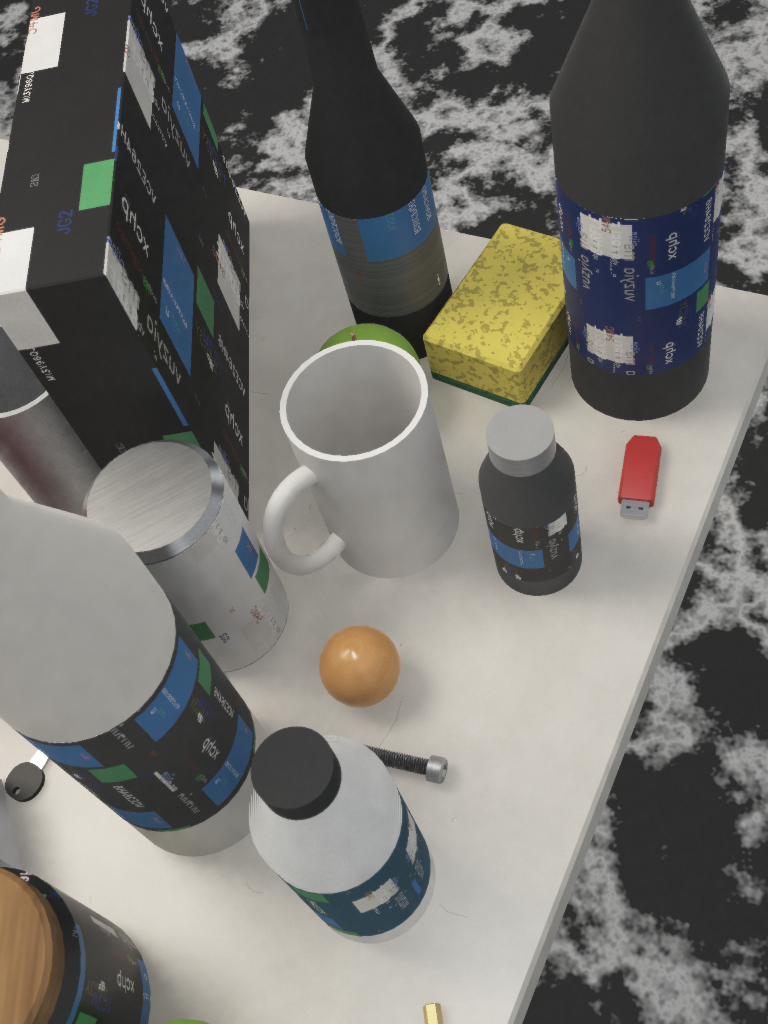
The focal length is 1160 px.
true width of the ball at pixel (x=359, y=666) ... 39 mm
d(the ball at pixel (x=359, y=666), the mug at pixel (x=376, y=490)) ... 83 mm
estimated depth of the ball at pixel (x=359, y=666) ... 545 mm
